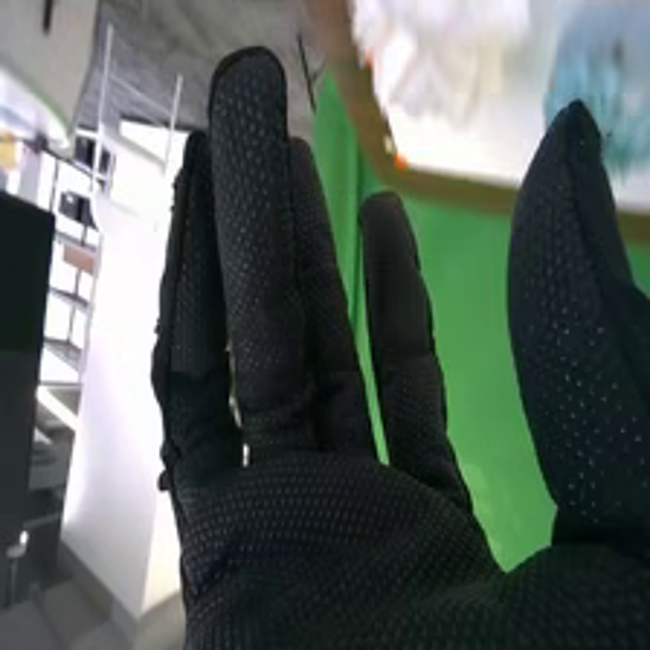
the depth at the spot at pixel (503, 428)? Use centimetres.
105 centimetres
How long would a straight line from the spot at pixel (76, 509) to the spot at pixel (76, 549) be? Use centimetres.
19 centimetres
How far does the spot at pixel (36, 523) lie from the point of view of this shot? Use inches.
121 inches
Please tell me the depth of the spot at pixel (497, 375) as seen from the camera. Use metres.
1.06 metres
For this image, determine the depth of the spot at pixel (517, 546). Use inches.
40 inches
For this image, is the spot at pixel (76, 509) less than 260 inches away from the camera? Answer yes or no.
yes
